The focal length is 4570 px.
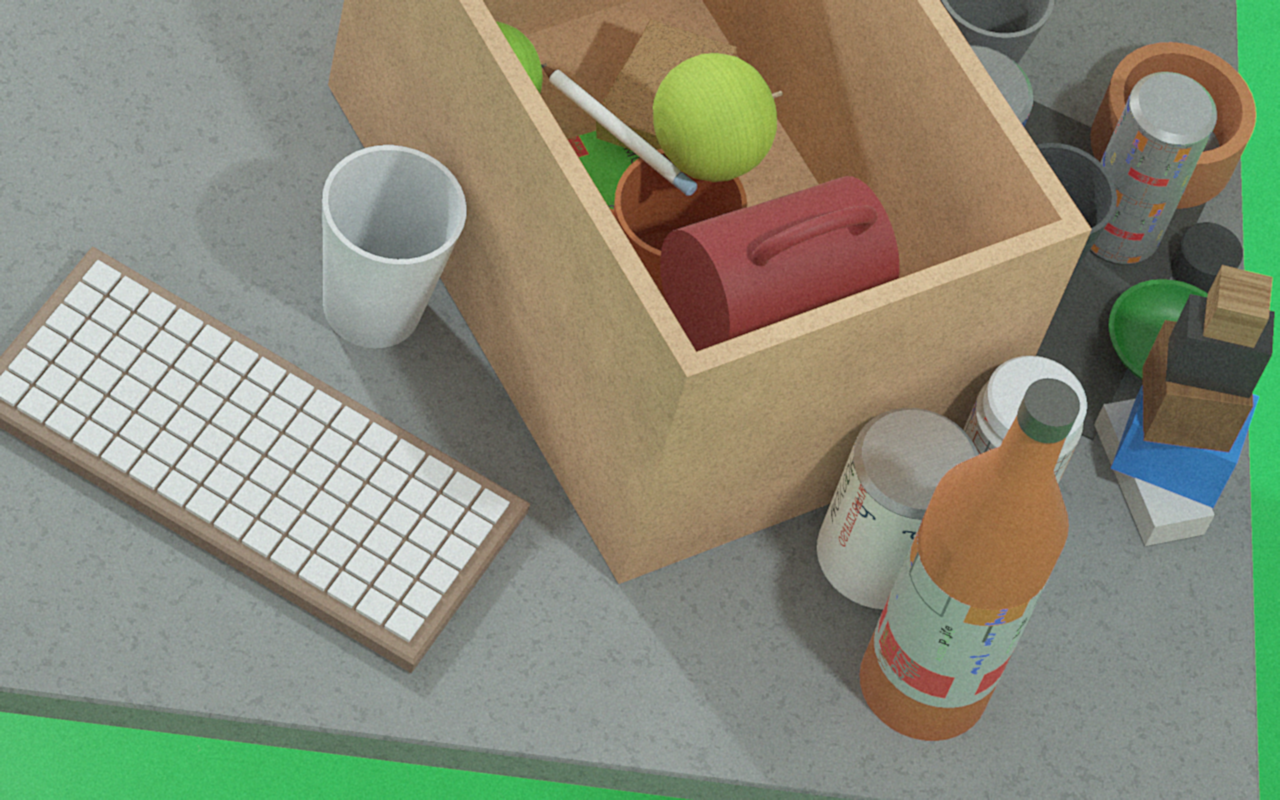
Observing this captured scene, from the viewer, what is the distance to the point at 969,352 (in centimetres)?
259.7

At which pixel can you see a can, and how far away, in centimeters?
(886, 499), 255.8 centimeters

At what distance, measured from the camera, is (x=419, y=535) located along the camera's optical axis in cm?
260.1

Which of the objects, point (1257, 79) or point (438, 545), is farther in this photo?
point (1257, 79)

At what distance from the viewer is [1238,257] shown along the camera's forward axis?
9.169ft

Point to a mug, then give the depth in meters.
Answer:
(777, 260), 2.544 meters

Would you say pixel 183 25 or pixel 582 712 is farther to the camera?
pixel 183 25

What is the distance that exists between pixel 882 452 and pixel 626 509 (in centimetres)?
14.8

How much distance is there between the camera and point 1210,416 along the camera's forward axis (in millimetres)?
2625

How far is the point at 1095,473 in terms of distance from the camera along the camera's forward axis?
2.725 meters

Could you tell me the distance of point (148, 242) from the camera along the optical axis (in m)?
2.698

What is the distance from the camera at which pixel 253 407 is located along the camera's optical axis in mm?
2628

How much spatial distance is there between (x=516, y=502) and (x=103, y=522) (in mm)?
236

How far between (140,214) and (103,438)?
0.560ft

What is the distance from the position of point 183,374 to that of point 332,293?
99 mm

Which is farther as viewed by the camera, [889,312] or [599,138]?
[599,138]

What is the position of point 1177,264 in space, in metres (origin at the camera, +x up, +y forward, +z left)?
(0.083, 2.801, -0.329)

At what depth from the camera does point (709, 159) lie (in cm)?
258.3

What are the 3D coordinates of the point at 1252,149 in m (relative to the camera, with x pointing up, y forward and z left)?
(0.222, 4.043, -0.542)
